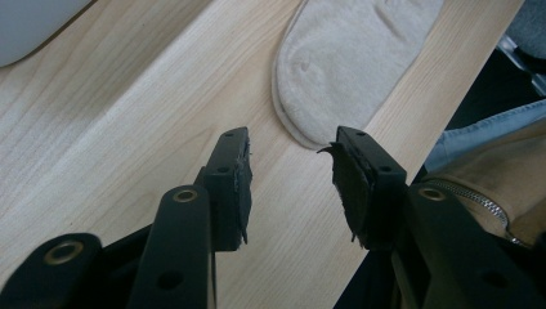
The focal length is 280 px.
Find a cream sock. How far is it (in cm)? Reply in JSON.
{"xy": [352, 45], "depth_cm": 19.1}
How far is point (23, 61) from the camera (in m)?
0.145
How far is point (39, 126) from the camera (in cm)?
14.4
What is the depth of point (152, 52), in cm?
16.0
